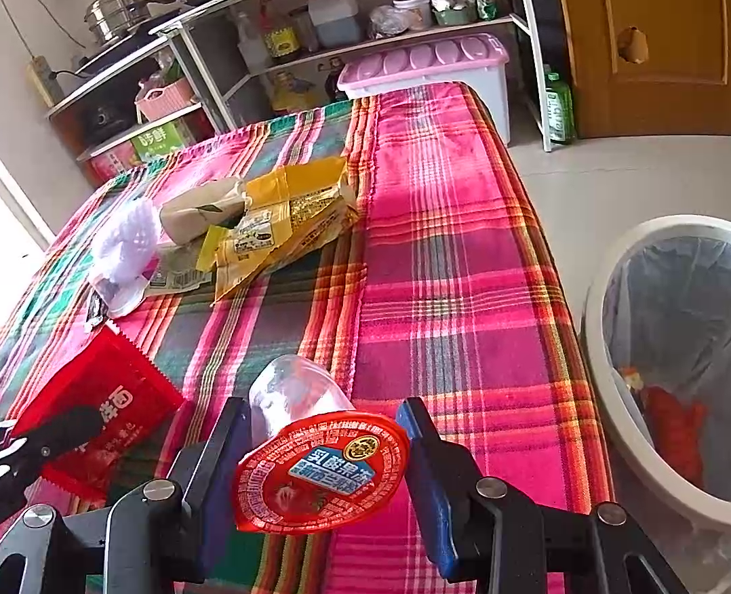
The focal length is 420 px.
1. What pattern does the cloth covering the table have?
Plaid
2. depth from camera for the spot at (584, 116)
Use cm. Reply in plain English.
Maybe 114.2 cm.
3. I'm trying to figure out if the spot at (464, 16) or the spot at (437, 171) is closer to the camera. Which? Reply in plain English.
Looks like the spot at (437, 171).
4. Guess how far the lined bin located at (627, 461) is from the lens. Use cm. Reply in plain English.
About 17.9 cm from the camera.
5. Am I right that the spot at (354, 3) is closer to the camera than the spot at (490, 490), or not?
no
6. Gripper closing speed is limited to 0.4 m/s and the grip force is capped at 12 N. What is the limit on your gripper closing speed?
My gripper closing speed is limited to 0.4 m/s.
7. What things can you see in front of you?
I can see a cup with a red lid, a red packet, yellow and other wrappers, a white netted item, a lined bin, shelves with household items and a storage box with a pink lid.
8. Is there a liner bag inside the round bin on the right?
Yes, the bin has a plastic liner bag in it.
